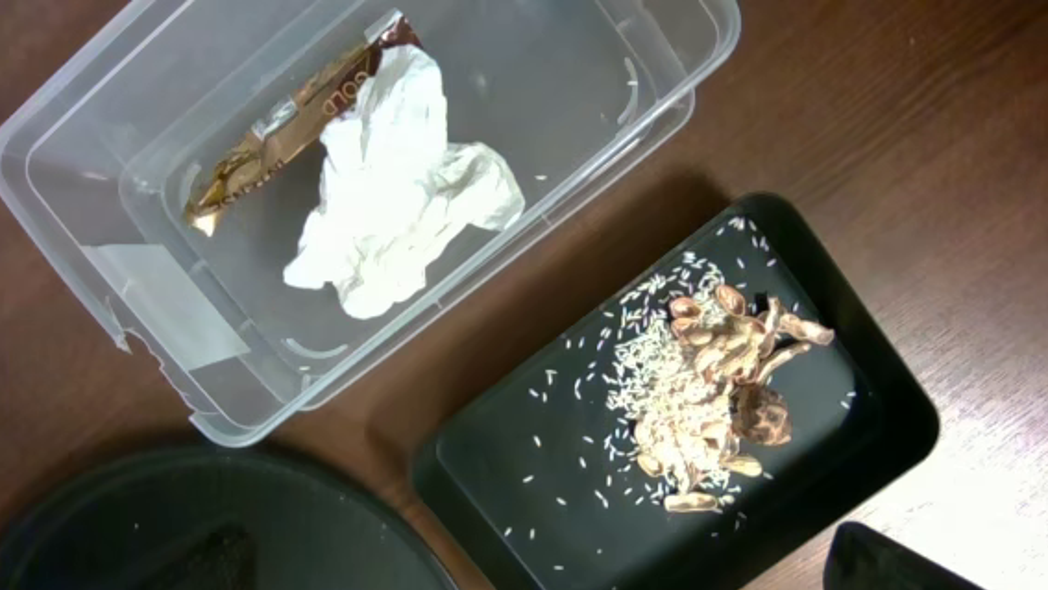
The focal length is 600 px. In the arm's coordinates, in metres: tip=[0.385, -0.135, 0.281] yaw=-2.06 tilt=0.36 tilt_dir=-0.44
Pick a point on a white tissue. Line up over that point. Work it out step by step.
White tissue: at (413, 185)
Going straight down, the gripper lands at: (545, 354)
Gap right in the picture ≈ -0.075 m
Gap up in the picture ≈ 0.097 m
Picture right, in the arm's axes = (cos(yaw), sin(yaw)) = (cos(-2.06), sin(-2.06)) = (-0.470, -0.883)
Picture up, in the arm's axes = (-sin(yaw), cos(yaw)) = (0.883, -0.470)
Move = gap right * picture right + gap up * picture up = -0.075 * (-0.470, -0.883) + 0.097 * (0.883, -0.470) = (0.121, 0.021) m
Target = tip + move = (0.385, -0.135) + (0.121, 0.021) = (0.506, -0.114) m
Length of the move = sqrt(0.121^2 + 0.021^2) = 0.123 m
Lined up before moving (within 0.02 m)? 0.123 >= 0.02, so no
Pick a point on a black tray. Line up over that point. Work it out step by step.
Black tray: at (655, 565)
Going straight down, the gripper lands at: (545, 354)
Gap right in the picture ≈ 0.072 m
Gap up in the picture ≈ -0.138 m
Picture right, in the arm's axes = (cos(yaw), sin(yaw)) = (cos(-2.06), sin(-2.06)) = (-0.470, -0.883)
Picture up, in the arm's axes = (-sin(yaw), cos(yaw)) = (0.883, -0.470)
Move = gap right * picture right + gap up * picture up = 0.072 * (-0.470, -0.883) + (-0.138) * (0.883, -0.470) = (-0.156, 0.001) m
Target = tip + move = (0.385, -0.135) + (-0.156, 0.001) = (0.229, -0.134) m
Length of the move = sqrt((-0.156)^2 + 0.001^2) = 0.156 m
Lined up before moving (within 0.02 m)? 0.156 >= 0.02, so no
